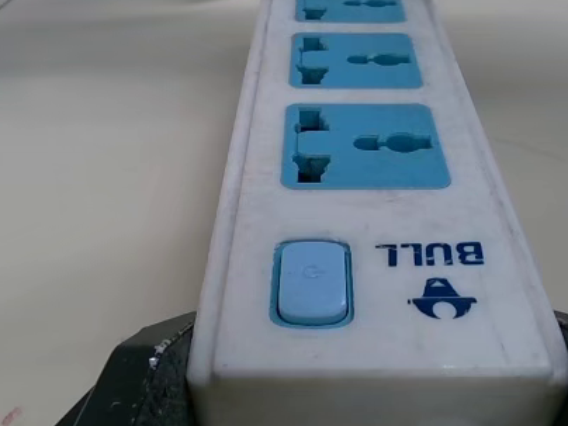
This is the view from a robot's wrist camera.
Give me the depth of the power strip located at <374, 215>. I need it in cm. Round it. roughly 10 centimeters
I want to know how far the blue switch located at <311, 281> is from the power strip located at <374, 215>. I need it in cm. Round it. roughly 2 centimeters
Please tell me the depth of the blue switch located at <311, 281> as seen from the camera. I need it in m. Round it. roughly 0.09 meters
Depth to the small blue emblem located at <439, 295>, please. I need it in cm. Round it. roughly 9 centimeters
